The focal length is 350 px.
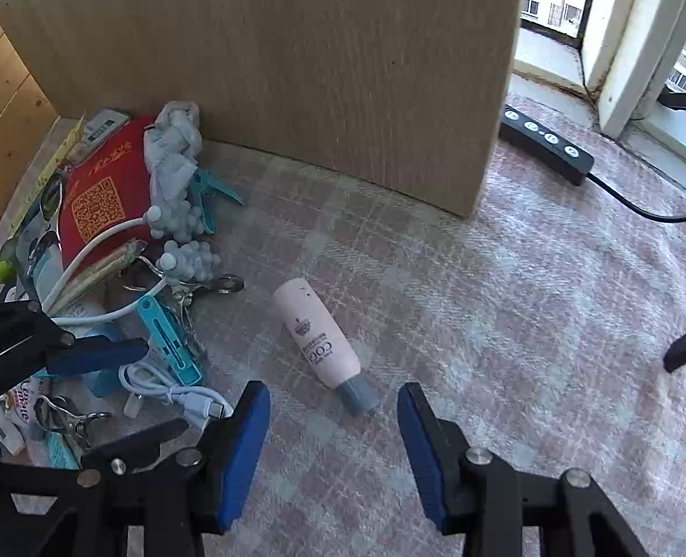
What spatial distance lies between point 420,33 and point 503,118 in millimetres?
98

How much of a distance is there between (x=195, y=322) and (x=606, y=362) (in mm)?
225

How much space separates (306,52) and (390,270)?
111mm

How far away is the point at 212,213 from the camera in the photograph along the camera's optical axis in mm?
211

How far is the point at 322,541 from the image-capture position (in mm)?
139

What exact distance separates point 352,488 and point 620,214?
8.19 inches

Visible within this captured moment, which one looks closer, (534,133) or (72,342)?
(72,342)

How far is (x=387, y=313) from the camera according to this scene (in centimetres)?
16.8

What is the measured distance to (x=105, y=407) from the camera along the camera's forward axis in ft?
0.619

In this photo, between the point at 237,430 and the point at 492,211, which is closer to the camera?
the point at 237,430

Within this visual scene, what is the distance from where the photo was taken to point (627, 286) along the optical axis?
0.143 meters

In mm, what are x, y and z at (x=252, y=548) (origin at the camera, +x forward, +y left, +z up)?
(144, 48, -146)

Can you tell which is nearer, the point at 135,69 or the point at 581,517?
the point at 581,517

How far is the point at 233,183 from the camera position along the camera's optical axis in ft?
0.703

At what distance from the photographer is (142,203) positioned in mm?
189

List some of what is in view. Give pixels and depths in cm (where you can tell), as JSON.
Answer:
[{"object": "black power strip", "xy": [548, 141], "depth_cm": 15.9}, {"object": "counter", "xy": [530, 283], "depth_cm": 15.6}, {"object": "pink bottle", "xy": [315, 340], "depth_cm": 15.3}, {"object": "cable", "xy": [172, 391]}]

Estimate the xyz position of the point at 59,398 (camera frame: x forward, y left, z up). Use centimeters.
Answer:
(19.5, 22.1, -9.0)

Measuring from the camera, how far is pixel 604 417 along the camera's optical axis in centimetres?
12.8
